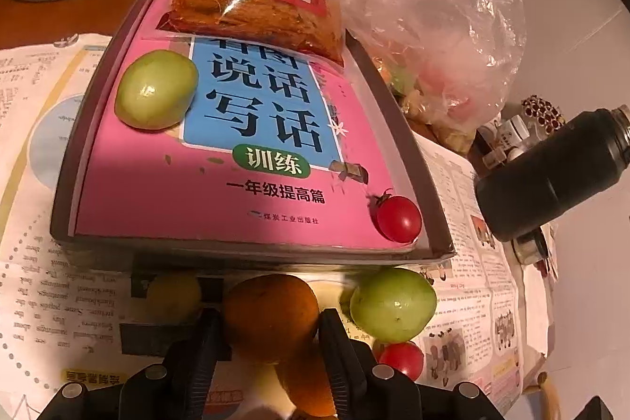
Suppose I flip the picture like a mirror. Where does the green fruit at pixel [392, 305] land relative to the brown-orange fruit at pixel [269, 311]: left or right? left
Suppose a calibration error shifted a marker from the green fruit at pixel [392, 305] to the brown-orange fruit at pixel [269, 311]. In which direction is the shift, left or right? left
